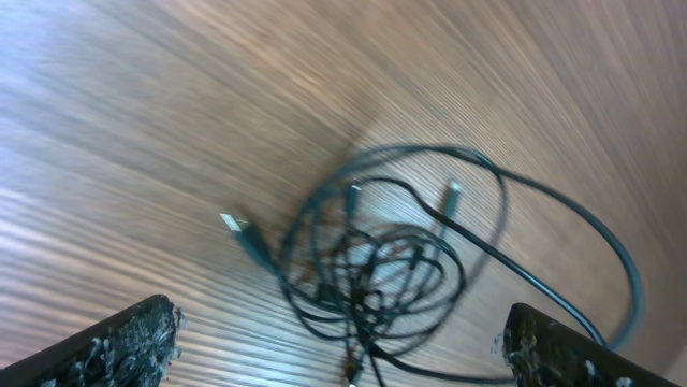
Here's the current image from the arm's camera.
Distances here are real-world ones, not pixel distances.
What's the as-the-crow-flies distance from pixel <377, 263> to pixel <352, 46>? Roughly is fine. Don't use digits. One hundred sixty-five millimetres
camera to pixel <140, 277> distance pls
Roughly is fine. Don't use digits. Two hundred ten millimetres
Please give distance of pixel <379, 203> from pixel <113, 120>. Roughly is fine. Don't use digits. One hundred seventy-eight millimetres
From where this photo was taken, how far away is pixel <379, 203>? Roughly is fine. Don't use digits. Two hundred sixty-eight millimetres
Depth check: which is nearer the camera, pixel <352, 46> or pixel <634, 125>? Pixel <352, 46>
